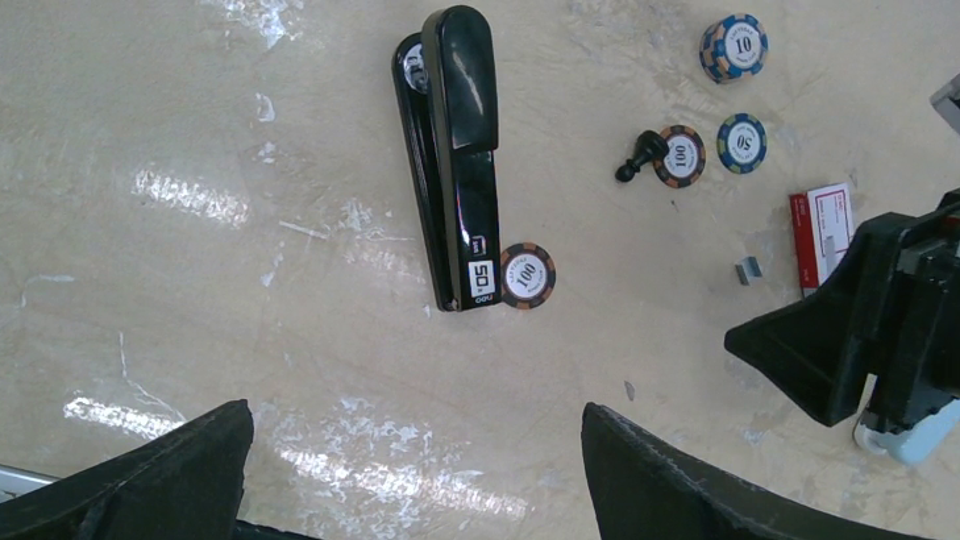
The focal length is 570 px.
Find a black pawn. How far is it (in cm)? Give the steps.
Location: (649, 150)
Edges: (617, 180), (661, 136)
Size in pixels = sqrt((661 - 617)^2 + (180 - 136)^2) = 62 px
Physical size ≈ 3.7 cm
Depth = focal length * physical size / size in pixels = 570 * 3.7 / 62 = 34.0 cm
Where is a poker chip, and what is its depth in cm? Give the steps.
Location: (526, 260)
Edges: (528, 243), (528, 308)
Size in pixels = 308 - 243 = 65 px
Physical size ≈ 3.9 cm
Depth = focal length * physical size / size in pixels = 570 * 3.9 / 65 = 34.2 cm
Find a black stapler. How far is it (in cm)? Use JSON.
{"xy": [444, 66], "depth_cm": 24.9}
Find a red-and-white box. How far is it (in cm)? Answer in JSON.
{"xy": [821, 207], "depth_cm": 38.6}
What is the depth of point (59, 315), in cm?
27.3
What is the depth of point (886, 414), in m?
0.245
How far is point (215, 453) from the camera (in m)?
0.121
